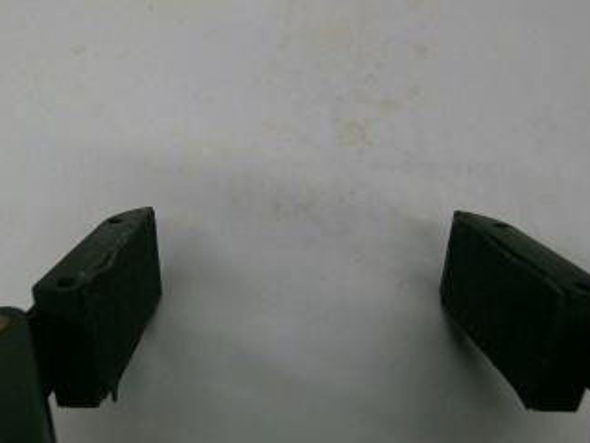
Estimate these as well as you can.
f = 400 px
In the real scene, the spot at (172,412) and the spot at (424,83) are separated by 13.2 centimetres, point to point.
distance from the spot at (301,251) to the spot at (504,239) is roughly 5.1 centimetres
The estimated depth of the spot at (504,239) from the camera is 7.9 centimetres.
Of the spot at (10,113) and the spot at (172,412), the shallower in depth is the spot at (172,412).
Of the spot at (301,251) and the spot at (67,311), the one in front from the camera's view is the spot at (67,311).
The range from the camera to the spot at (192,299) is 10.3 centimetres.
Relative to the camera, the spot at (424,83) sits at a depth of 14.6 centimetres.
As the crow flies, the spot at (67,311) to the spot at (10,113) is 10.2 centimetres.
